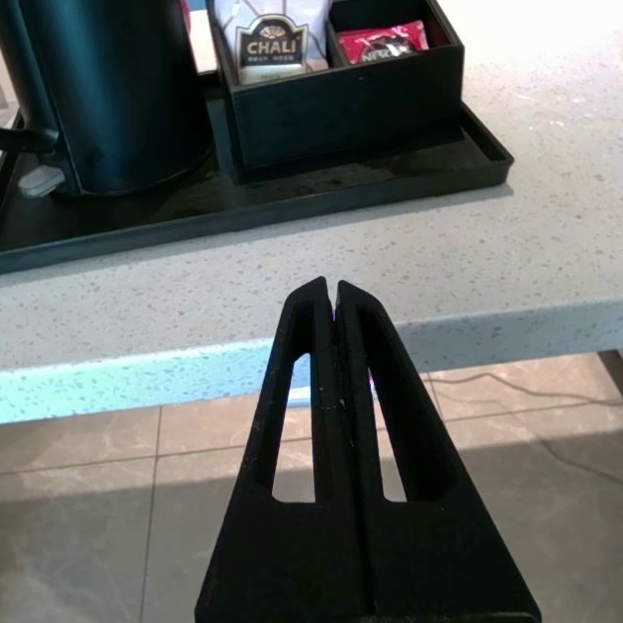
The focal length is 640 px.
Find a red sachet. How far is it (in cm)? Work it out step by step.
Position in the image: (397, 35)
Endpoints: (342, 49), (425, 34)
Size in pixels = √((425 − 342)² + (49 − 34)²) = 84 px
Real size ≈ 6.5 cm
Distance = focal length × real size ÷ size in pixels = 640 × 6.5 ÷ 84 = 49.5 cm
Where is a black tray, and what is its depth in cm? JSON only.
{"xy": [32, 230], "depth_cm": 45.5}
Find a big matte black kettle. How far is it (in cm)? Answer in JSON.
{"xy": [89, 25], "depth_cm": 40.2}
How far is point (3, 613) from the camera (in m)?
1.180
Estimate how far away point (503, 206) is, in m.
0.418
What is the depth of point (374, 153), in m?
0.478
